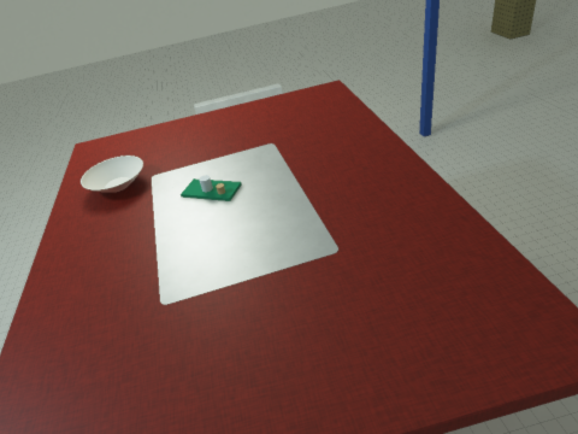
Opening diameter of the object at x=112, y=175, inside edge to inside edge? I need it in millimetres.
Approximately 154 millimetres.

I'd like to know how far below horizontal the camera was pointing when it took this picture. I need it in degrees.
Approximately 37 deg.

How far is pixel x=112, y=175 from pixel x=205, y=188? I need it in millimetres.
Approximately 304 millimetres.

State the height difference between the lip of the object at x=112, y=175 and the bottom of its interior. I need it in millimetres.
Approximately 38 millimetres.

